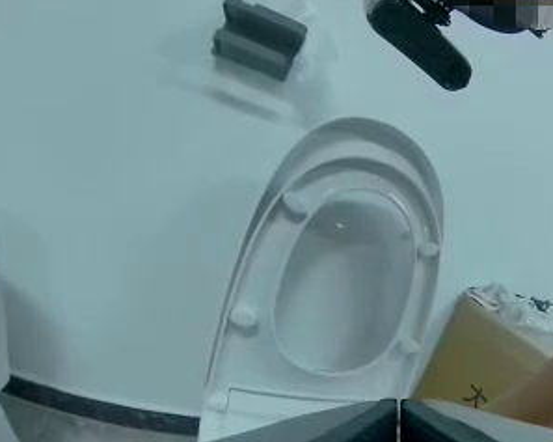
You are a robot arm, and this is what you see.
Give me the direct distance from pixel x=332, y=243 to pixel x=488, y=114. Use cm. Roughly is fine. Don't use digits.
sixty-nine centimetres
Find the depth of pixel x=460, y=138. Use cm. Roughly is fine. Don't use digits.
seventy-two centimetres
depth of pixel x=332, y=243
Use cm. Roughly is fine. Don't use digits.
fifty-three centimetres
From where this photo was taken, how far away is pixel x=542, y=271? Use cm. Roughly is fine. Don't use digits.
eighty-three centimetres
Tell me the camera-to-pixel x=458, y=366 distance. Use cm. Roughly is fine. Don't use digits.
seventy-five centimetres
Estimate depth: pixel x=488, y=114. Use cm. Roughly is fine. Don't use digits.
sixty-nine centimetres
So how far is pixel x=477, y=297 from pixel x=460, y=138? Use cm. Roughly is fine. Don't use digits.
fifty-nine centimetres
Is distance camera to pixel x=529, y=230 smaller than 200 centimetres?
yes
